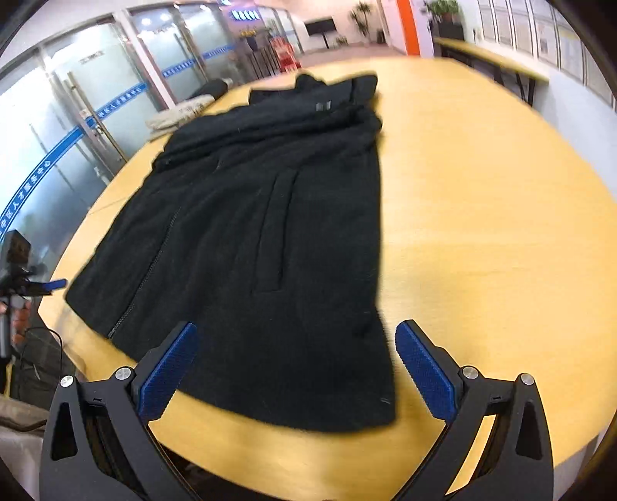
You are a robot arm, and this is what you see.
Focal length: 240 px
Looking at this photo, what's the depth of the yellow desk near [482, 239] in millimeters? 167
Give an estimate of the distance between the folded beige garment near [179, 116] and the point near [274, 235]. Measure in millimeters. 862
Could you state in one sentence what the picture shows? The picture shows a dark garment lying on a wooden table in front of a gripper in an indoor space.
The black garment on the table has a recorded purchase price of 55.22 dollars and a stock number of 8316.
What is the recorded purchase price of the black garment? 55.22 dollars
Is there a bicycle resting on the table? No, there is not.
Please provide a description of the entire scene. A black garment is spread out on a light yellow wooden table, with a gripper's two blue-padded fingers visible at the bottom of the view. Another gripper with a blue pad is partly visible at the left edge. Glass doors with blue stripes, a monitor and green plants appear in the background.
